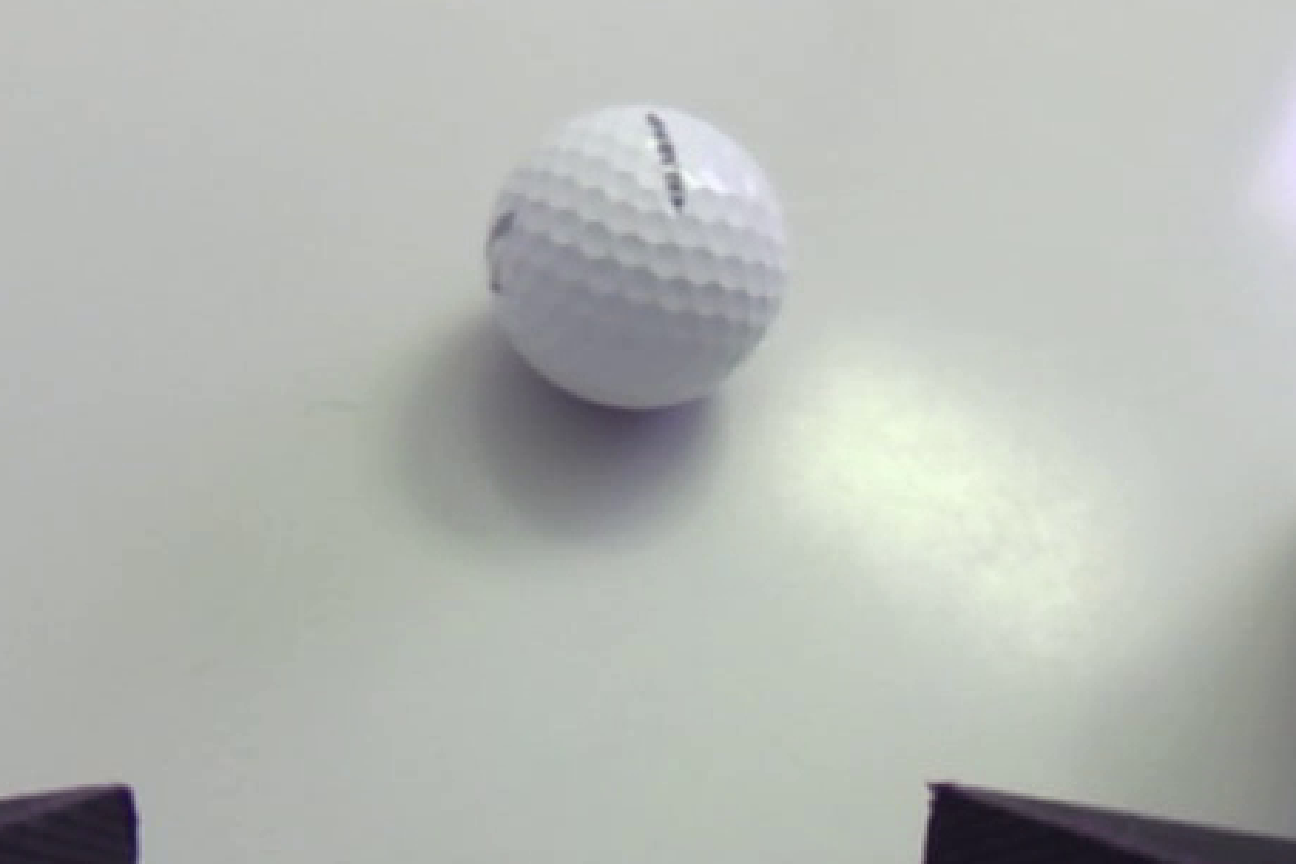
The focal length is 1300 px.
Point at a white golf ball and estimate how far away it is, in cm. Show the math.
Location: (635, 231)
Opposite edges: (531, 362), (744, 149)
Apparent size = sqrt((744 - 531)^2 + (362 - 149)^2) = 301 px
Real size: about 4.1 cm
Depth = focal length * real size / apparent size = 1300 * 4.1 / 301 = 17.7 cm
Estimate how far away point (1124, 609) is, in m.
0.18
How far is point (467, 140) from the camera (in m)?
0.22
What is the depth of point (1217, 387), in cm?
20.5
